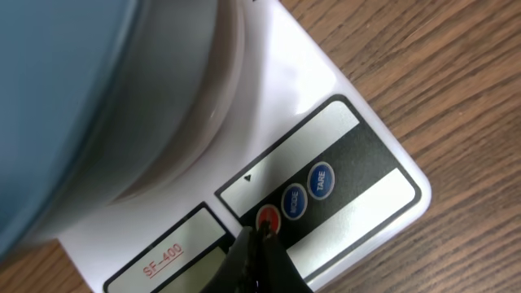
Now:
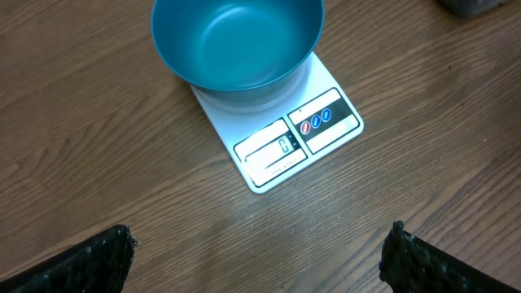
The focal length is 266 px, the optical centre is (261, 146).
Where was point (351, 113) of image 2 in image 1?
[392, 166]
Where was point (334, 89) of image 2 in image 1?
[337, 100]
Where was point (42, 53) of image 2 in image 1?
out of view
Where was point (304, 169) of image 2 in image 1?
out of view
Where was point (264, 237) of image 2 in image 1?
out of view
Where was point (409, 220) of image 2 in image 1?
out of view
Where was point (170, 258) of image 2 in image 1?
out of view
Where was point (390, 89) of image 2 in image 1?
[504, 60]
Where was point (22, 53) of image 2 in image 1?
out of view
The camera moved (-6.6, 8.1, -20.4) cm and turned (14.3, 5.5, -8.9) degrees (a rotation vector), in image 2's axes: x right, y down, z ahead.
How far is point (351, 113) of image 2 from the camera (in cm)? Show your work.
Match in image 1: (392, 166)
Lens distortion: small
With the camera's turn undone = (392, 166) rotated by (-14.3, -5.5, 8.9) degrees = (358, 252)
Parallax in y = 252 - 113 = 139 px
Pixels from centre = 252 - 146 = 106 px
Depth = (focal length * move down - pixels from centre * move ahead) / parallax = (266 * 8.1 - 106 * (-20.4)) / 139 = (2154.6 - (-2162.4)) / 139 = 4317 / 139 = 31.1 cm
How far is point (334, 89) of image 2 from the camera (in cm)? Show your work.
Match in image 1: (337, 100)
Lens distortion: small
With the camera's turn undone = (337, 100) rotated by (-14.3, -5.5, 8.9) degrees = (311, 177)
Parallax in y = 177 - 89 = 88 px
Pixels from centre = 177 - 146 = 31 px
Depth = (focal length * move down - pixels from centre * move ahead) / parallax = (266 * 8.1 - 31 * (-20.4)) / 88 = (2154.6 - (-632.4)) / 88 = 2787 / 88 = 31.7 cm
